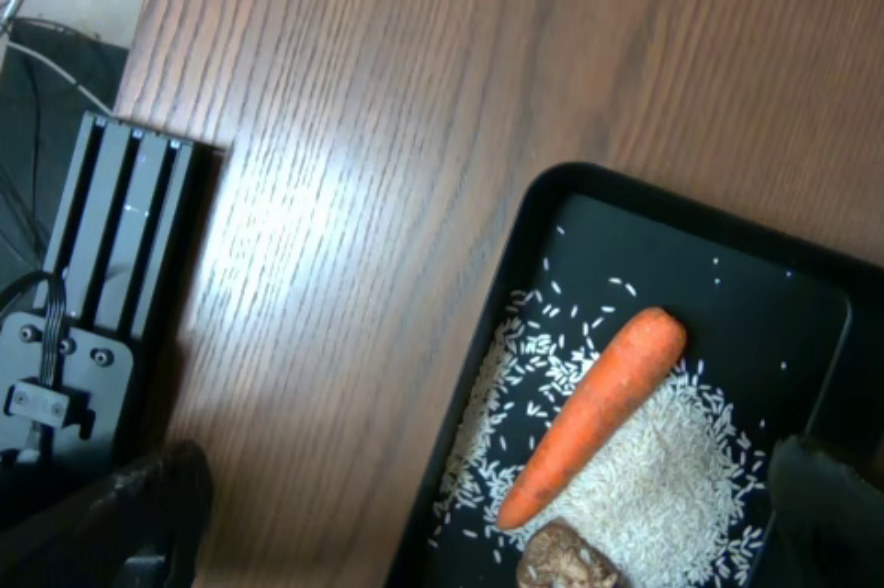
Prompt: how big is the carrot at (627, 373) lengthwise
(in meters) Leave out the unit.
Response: 0.133

